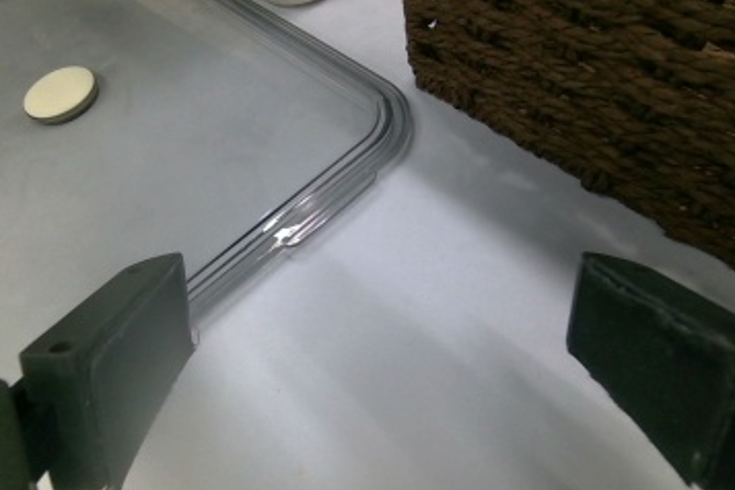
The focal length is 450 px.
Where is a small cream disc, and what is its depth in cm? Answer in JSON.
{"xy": [62, 95], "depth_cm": 21.2}
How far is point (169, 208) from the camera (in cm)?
17.1
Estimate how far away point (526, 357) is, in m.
0.12
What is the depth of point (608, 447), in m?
0.11
